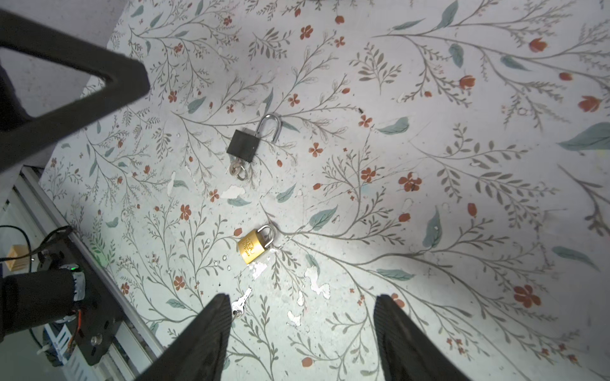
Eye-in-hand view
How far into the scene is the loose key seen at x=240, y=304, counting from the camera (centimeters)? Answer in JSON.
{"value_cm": 22.0}
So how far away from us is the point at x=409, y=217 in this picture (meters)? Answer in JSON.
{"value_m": 0.182}
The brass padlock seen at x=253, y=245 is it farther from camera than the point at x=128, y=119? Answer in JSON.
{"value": false}
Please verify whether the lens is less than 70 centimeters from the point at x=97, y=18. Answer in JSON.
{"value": true}
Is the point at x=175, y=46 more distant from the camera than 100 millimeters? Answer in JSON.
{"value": true}
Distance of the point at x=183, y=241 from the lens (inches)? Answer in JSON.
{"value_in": 10.2}
